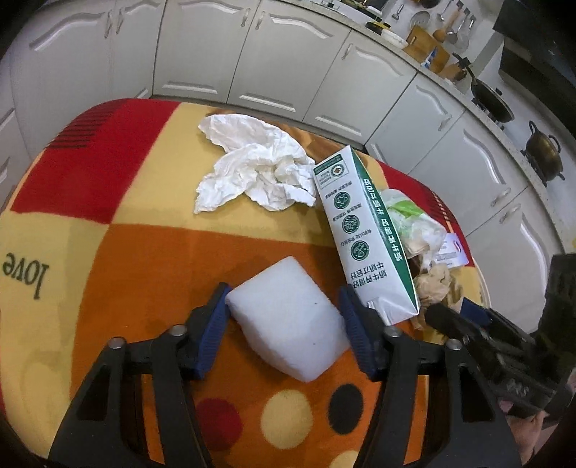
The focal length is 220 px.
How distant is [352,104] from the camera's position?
3.604 feet

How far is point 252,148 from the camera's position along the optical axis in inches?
5.90

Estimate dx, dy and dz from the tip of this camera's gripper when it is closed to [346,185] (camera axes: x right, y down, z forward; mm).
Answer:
(38, -66, 1)

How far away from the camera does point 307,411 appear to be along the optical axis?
0.10 metres

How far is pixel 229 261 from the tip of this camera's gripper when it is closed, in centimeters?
3.8

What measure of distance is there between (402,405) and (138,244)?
0.491ft

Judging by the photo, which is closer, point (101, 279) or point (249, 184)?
point (101, 279)

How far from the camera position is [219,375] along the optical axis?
0.313ft

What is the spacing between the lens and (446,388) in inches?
1.83

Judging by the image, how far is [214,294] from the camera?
102 millimetres

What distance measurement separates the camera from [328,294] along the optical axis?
5.63 inches

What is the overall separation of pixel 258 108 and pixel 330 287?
48.98 inches

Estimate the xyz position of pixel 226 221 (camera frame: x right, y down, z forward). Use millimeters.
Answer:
(-39, -10, 145)

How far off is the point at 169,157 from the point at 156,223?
65mm

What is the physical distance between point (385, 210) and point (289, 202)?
0.07 meters

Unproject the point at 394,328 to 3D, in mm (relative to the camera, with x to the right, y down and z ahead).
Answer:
(45, 38, 77)

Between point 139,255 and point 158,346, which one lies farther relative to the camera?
point 139,255

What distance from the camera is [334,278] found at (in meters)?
0.15

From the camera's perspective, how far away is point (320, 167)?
0.481 ft

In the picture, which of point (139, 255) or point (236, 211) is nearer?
point (139, 255)

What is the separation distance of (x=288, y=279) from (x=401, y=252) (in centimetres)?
6.8

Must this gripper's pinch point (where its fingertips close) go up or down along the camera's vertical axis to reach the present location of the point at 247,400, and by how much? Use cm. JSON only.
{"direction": "down", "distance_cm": 5.3}

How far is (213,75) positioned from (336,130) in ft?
2.64

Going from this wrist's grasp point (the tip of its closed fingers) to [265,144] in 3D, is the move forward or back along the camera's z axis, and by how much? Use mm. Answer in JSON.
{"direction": "forward", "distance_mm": 24}

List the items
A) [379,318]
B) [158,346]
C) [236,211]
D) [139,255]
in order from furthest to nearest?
[236,211] → [139,255] → [379,318] → [158,346]

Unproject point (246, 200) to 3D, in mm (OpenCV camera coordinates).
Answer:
(-28, -26, 158)

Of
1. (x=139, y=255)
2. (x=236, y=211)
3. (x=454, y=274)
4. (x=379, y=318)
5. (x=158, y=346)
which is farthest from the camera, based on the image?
(x=454, y=274)
